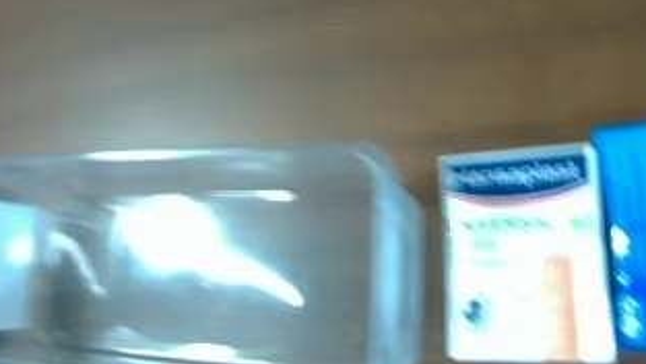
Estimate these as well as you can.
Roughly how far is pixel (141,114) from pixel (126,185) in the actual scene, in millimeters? I'd say 54 millimeters.
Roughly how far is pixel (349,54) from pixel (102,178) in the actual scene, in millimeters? I'd say 209 millimeters.
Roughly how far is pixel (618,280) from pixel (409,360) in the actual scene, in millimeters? I'd say 129 millimeters.
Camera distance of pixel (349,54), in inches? Estimated at 17.5 inches.
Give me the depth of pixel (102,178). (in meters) Roughly 0.504 meters.
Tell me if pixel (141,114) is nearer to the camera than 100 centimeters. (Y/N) Y
